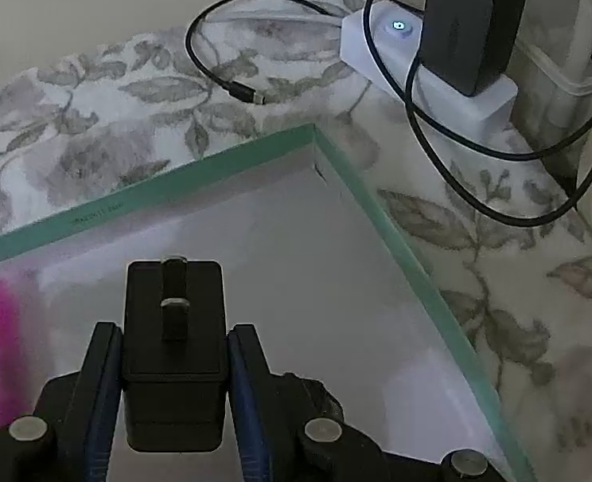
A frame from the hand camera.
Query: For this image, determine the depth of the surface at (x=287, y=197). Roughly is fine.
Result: 240 mm.
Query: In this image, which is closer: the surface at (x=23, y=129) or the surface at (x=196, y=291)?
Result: The surface at (x=196, y=291).
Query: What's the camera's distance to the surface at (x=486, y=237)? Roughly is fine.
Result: 229 mm.
